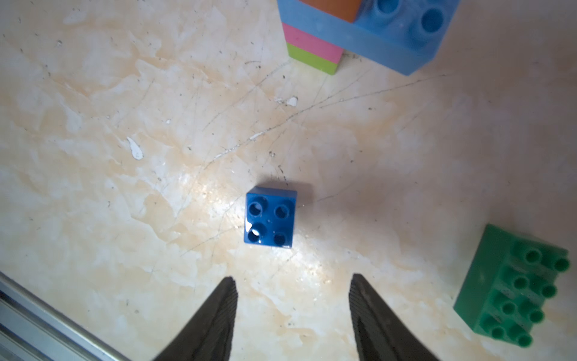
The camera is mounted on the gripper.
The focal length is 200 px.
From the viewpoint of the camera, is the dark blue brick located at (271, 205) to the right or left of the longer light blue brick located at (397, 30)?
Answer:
Left
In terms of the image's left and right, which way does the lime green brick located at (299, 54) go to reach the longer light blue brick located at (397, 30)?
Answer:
Right
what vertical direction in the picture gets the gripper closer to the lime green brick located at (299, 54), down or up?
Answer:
Up
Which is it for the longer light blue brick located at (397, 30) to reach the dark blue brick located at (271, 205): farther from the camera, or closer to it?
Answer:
Farther
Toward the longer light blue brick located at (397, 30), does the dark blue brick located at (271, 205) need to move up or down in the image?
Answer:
Up
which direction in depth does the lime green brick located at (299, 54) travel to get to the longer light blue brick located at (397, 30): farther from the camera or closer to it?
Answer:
Closer
